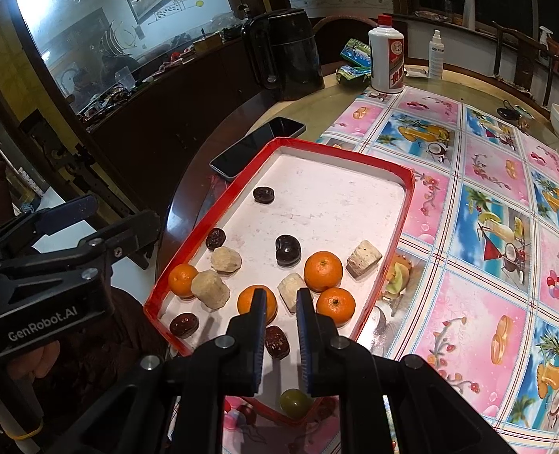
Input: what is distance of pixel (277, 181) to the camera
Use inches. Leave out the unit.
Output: 12.9
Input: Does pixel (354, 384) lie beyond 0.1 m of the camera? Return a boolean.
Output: false
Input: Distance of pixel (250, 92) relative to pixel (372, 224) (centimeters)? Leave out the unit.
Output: 139.9
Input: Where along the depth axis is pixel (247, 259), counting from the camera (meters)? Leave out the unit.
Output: 0.266
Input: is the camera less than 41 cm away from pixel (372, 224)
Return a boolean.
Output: true
